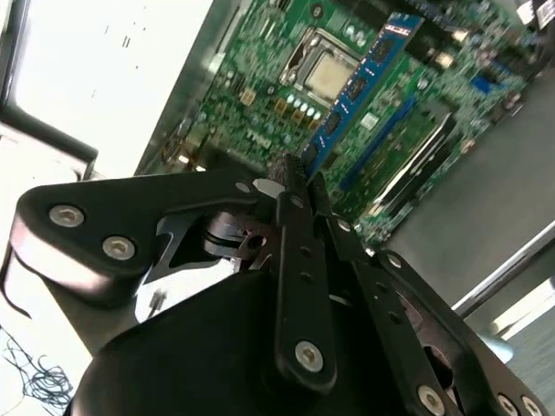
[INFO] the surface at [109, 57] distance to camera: 18.2cm.
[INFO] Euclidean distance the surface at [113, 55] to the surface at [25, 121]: 6.7cm.
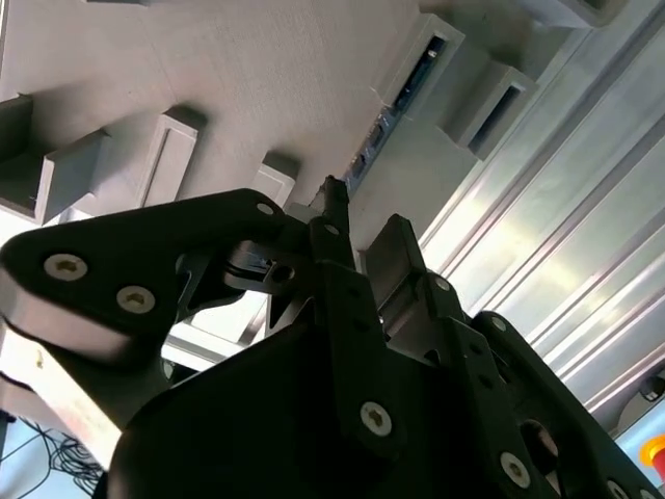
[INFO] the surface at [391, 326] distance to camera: 12.9cm.
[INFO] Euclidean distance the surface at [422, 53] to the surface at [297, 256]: 9.5cm.
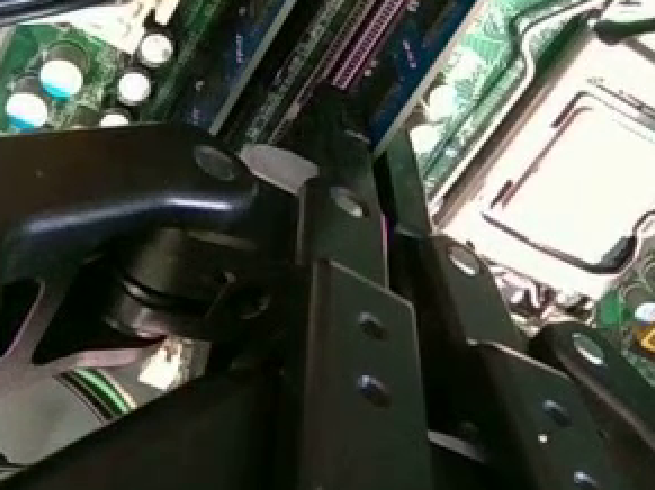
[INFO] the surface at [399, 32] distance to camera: 16.0cm.
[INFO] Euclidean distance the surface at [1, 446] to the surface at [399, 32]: 15.6cm.
